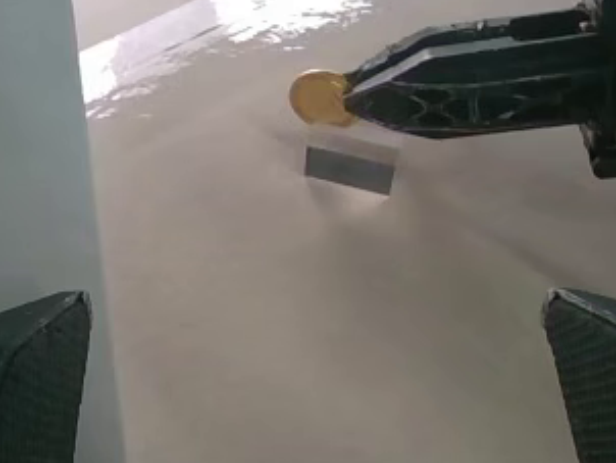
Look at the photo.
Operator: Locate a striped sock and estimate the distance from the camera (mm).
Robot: No striped sock in view, so I can't say.
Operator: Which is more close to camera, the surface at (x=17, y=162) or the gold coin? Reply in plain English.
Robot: Of the two, the surface at (x=17, y=162) and the gold coin, the one nearest the camera is the surface at (x=17, y=162).
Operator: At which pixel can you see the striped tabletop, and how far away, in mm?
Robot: I can't find the striped tabletop in this picture.
